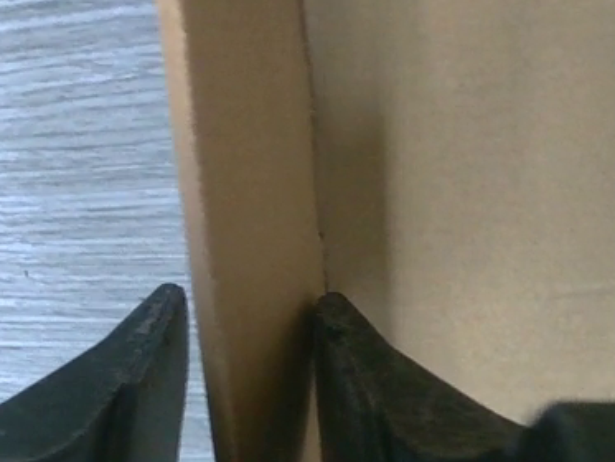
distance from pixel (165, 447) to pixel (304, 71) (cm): 7.8
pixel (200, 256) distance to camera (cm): 10.3
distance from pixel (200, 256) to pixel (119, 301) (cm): 8.2
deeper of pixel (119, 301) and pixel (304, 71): pixel (119, 301)
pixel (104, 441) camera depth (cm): 8.0
